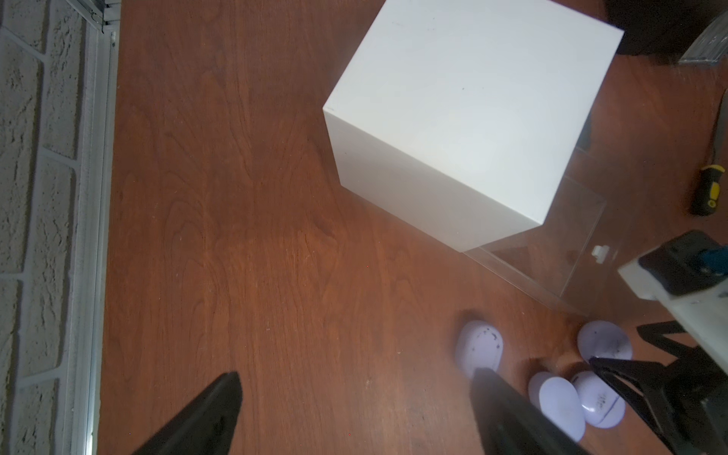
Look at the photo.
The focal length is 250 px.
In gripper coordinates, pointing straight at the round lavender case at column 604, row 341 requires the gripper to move down.
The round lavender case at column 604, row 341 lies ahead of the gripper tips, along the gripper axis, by 130 mm.
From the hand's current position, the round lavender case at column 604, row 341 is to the right.
